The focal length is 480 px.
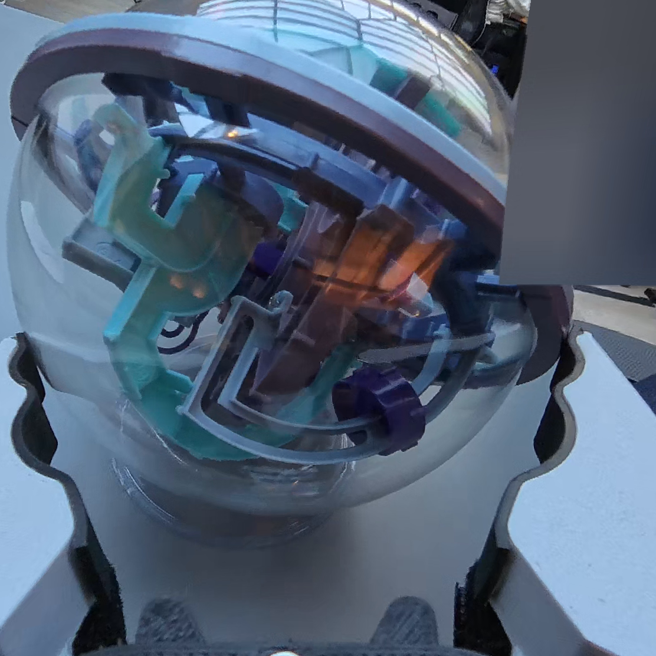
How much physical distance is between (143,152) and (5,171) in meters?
0.30

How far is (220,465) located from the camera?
0.379 ft

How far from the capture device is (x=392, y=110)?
82mm

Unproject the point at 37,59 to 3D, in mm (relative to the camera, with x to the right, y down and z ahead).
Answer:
(-57, -52, 91)

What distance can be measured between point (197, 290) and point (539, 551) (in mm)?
76

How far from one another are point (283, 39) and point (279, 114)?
3.0cm

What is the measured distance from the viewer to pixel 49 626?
0.198 feet

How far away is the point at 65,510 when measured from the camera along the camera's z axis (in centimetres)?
7.0

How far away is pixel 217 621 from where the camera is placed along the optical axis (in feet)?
0.51

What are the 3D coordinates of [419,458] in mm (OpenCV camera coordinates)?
(23, 35, 125)

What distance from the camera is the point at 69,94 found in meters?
0.10

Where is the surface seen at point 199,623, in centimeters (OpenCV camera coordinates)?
(-4.4, 9.9, 15.2)

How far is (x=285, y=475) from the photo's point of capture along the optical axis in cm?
11.8

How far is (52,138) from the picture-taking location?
10.0 centimetres

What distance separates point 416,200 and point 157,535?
5.94 inches

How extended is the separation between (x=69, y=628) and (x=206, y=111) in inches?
3.44

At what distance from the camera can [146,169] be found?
0.09 m
